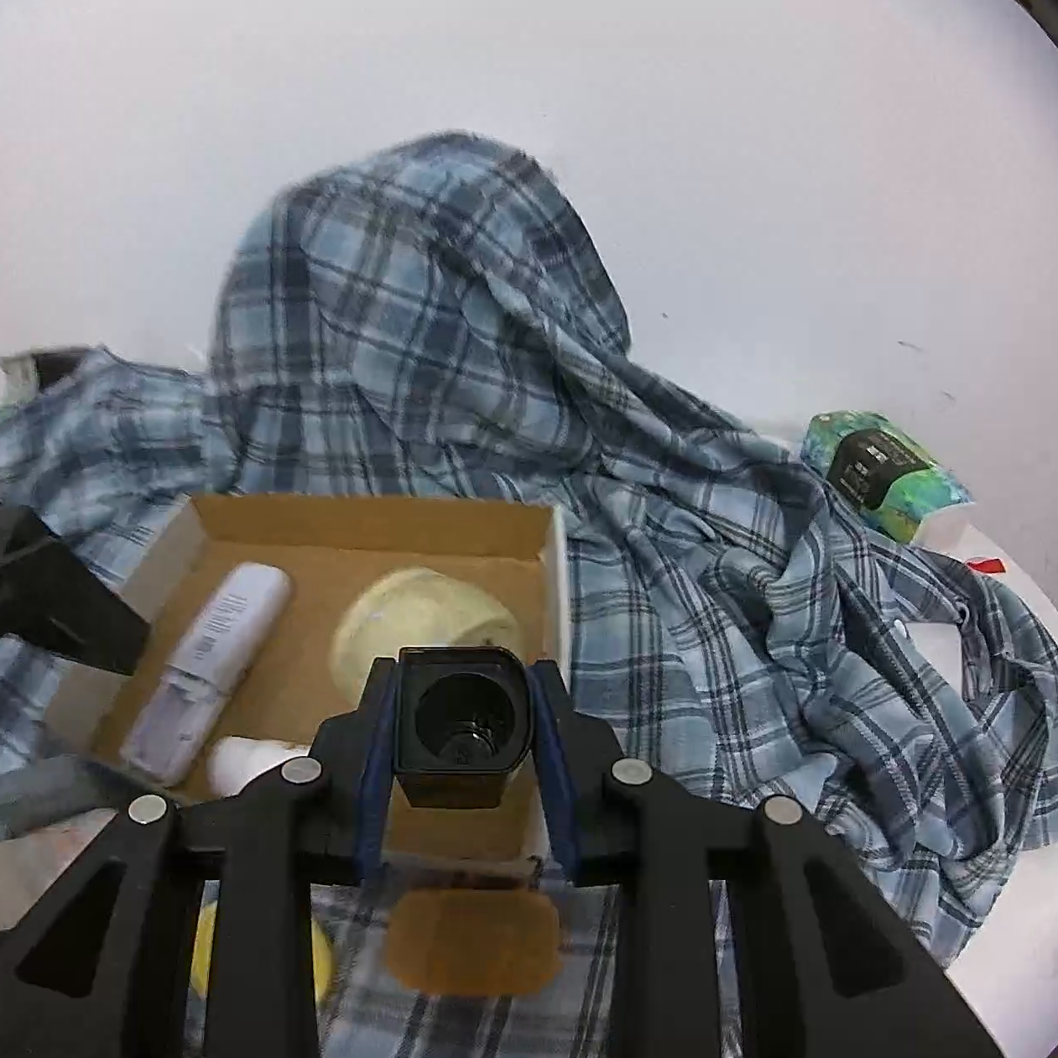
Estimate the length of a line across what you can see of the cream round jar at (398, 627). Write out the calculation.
True span ≈ 6.7 cm
Edges: (330, 651), (492, 596)
Apparent span = √((492 − 330)² + (651 − 596)²) = 171 px
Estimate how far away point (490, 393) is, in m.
0.28
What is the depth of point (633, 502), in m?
0.29
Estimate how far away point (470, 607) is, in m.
0.18
